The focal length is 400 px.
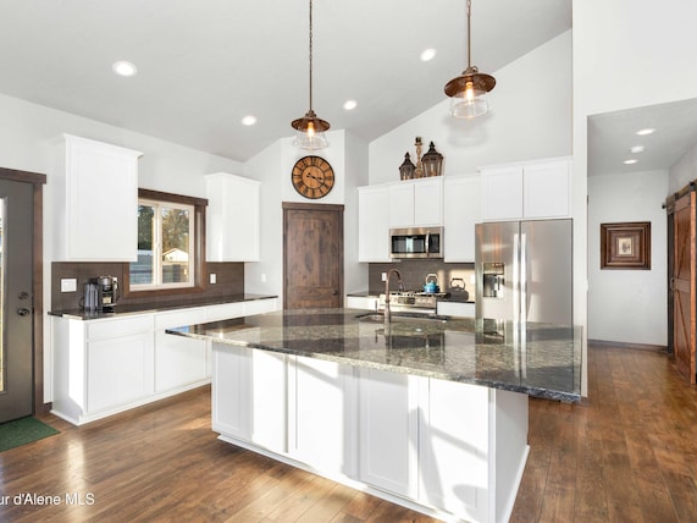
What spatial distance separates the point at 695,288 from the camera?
424cm

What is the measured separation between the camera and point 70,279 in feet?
12.2

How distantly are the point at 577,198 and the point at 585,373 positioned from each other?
176 cm

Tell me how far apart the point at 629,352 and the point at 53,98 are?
7.35 m

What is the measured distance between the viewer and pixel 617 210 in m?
5.88

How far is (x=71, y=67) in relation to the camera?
318cm

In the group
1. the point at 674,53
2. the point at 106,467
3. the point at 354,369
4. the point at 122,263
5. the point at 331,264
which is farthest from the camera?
the point at 331,264

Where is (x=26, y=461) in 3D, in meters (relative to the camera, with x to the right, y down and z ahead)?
(-2.17, 1.34, 2.73)

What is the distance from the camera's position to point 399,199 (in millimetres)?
5167

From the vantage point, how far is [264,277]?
5.19m

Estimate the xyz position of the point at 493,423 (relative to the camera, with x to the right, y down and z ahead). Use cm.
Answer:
(66, 74, 180)

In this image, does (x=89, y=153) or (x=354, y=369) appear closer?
(x=354, y=369)

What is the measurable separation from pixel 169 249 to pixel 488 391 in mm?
3990

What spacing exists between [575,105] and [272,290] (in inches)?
151

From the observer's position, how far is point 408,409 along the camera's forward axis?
80.4 inches

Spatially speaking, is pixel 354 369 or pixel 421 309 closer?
pixel 354 369

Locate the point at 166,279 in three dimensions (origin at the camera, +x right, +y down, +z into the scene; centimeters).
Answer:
(-208, 20, 461)

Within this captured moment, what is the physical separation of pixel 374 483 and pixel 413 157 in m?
4.36

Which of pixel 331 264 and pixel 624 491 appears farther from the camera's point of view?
pixel 331 264

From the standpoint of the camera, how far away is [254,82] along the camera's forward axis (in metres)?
3.93

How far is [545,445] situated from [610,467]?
1.36 feet

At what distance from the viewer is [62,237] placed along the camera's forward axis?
11.4 ft

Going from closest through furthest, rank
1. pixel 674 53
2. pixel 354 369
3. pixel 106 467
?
pixel 354 369 < pixel 106 467 < pixel 674 53
